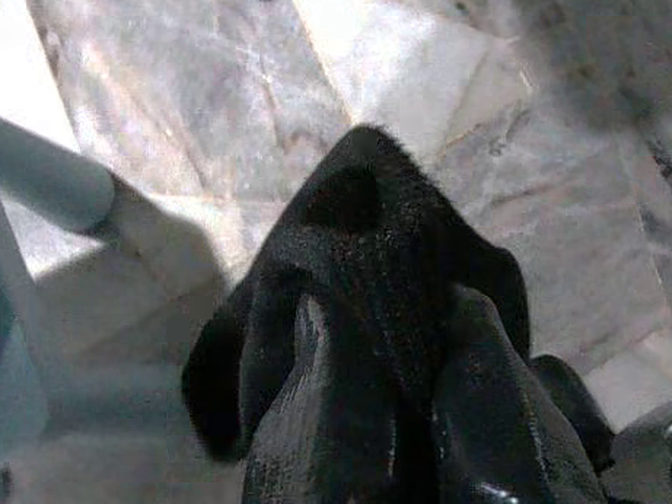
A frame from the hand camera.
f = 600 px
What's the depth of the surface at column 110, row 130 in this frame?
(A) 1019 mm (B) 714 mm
B
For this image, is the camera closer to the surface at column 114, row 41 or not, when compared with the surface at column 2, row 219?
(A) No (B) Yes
A
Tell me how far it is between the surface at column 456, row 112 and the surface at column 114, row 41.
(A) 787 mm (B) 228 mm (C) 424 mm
C
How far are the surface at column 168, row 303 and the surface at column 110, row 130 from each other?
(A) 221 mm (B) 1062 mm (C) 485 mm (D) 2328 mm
A
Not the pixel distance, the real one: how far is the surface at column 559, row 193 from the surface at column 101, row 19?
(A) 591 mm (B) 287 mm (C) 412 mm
A
